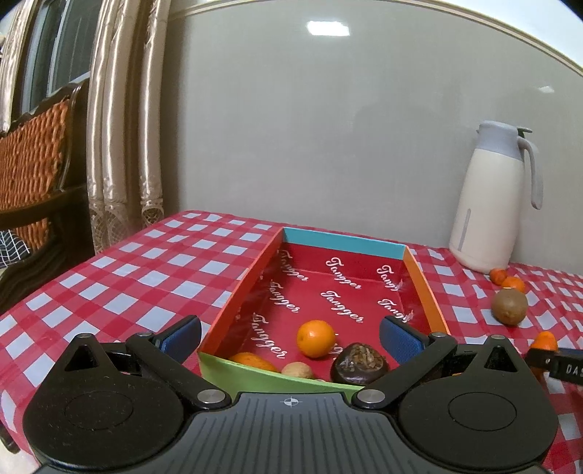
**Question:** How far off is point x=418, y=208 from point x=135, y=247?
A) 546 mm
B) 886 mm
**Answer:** A

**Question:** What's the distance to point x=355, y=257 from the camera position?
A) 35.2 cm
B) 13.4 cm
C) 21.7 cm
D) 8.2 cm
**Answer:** A

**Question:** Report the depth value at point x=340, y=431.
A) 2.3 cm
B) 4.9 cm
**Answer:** B

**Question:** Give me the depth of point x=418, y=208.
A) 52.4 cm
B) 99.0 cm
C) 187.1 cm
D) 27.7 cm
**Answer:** A

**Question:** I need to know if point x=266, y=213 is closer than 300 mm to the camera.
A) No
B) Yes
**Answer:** A

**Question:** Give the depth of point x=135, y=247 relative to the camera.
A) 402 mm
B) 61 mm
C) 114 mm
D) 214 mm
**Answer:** A

